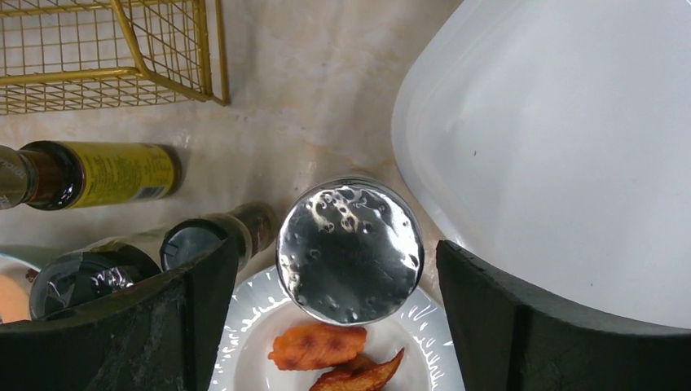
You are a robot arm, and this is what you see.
Project the fingertip-to-small plate near (262, 311) vector onto the approach axis: how long is it in centimetres?
2.3 cm.
The gold lid near (13, 166) left of the gripper? (Y/N)
Y.
How far must the jaws travel forward to reach the level of the gold lid near (13, 166) in centimetres?
2.8 cm.
What's the sideways correction so the jaws line up with the small plate near (262, 311) in centimetres?
5.7 cm to the left.
